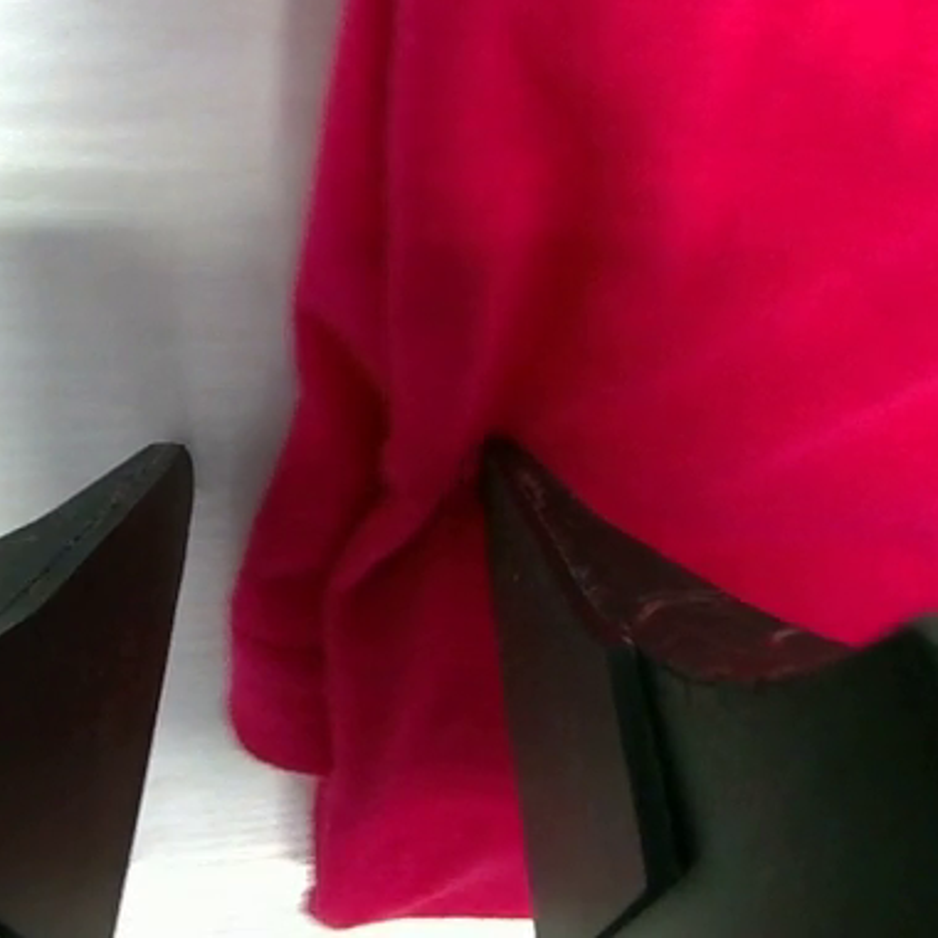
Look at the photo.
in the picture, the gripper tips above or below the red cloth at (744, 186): below
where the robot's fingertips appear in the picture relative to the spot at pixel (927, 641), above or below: above
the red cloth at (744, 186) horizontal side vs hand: right
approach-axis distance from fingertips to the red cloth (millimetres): 18
